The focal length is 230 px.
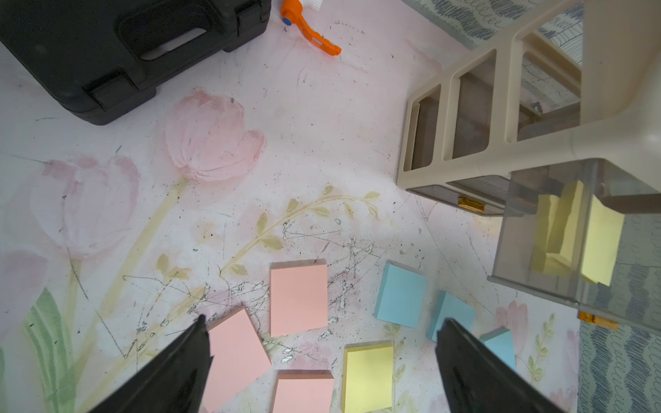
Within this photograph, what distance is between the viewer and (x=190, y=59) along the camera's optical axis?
0.792ft

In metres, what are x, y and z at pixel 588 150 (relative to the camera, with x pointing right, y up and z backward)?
(0.190, 0.039, -0.177)

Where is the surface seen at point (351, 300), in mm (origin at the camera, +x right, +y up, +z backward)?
(29, -128, -344)

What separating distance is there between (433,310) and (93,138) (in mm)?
508

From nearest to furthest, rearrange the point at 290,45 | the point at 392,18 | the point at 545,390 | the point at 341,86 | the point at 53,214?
the point at 53,214 < the point at 290,45 < the point at 341,86 < the point at 392,18 < the point at 545,390

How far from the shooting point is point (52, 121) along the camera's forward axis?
0.223 m

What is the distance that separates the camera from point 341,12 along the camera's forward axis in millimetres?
360

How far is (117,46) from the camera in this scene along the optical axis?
19.6cm

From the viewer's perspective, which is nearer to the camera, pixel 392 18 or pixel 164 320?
pixel 164 320

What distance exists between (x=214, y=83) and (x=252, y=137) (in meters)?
0.075

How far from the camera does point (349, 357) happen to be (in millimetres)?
328

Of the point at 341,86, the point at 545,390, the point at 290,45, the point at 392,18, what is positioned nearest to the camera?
the point at 290,45

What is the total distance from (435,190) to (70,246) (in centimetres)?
43.1

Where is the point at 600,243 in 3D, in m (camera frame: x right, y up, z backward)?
(0.202, -0.025, -0.181)

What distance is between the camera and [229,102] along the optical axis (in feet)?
0.950

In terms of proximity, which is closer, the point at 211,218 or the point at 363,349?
the point at 211,218

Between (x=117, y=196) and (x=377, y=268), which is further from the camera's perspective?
(x=377, y=268)

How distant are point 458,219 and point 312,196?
0.285 meters

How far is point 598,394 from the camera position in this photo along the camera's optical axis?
586 millimetres

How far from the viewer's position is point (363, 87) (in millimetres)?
369

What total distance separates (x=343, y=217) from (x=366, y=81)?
0.679ft

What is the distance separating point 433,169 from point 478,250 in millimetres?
238

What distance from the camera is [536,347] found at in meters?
0.507
